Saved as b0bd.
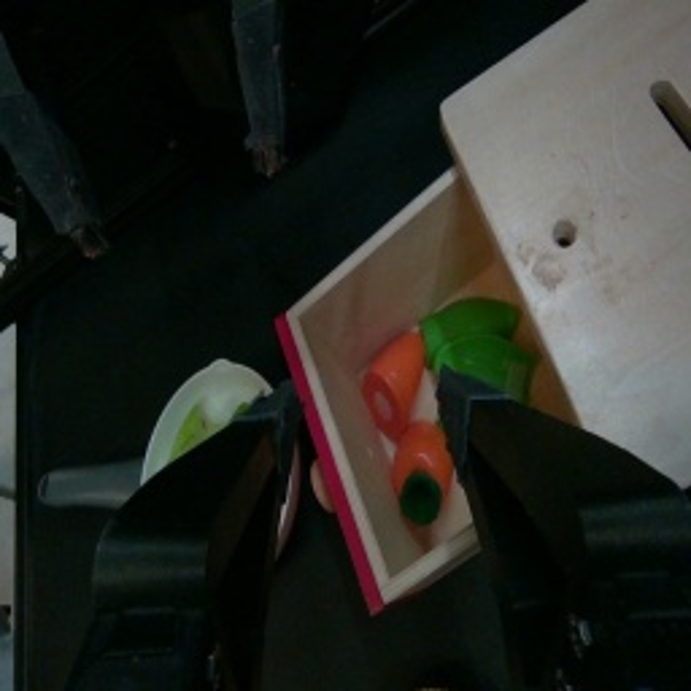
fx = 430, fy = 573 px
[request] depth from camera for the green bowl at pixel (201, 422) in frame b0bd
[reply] 29.0 cm
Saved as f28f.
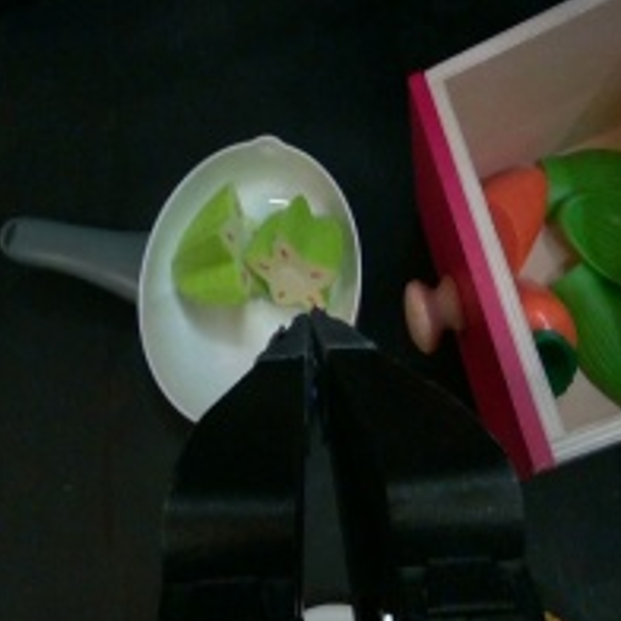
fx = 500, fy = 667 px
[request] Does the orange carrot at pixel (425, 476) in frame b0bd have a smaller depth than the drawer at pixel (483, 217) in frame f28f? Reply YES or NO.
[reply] NO
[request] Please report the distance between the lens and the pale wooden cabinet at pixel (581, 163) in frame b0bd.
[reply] 16.4 cm
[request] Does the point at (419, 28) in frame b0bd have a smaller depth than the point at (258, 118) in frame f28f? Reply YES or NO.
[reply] NO
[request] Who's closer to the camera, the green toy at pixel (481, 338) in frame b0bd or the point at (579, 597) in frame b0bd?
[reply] The point at (579, 597) in frame b0bd
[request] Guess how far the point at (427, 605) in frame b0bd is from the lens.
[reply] 23.9 cm
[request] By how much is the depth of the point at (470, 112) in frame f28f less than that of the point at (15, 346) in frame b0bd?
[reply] 21.5 cm
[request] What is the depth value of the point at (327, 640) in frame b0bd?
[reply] 25.2 cm
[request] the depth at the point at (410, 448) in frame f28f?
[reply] 8.1 cm
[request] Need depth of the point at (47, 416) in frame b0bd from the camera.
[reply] 37.9 cm
